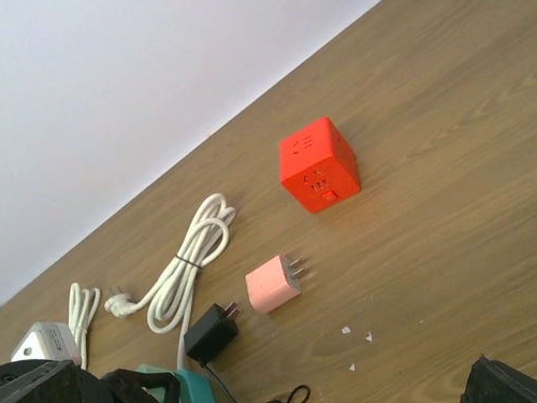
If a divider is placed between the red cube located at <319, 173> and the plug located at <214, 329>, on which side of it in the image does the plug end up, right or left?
left
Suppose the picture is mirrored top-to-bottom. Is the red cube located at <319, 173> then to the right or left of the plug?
right
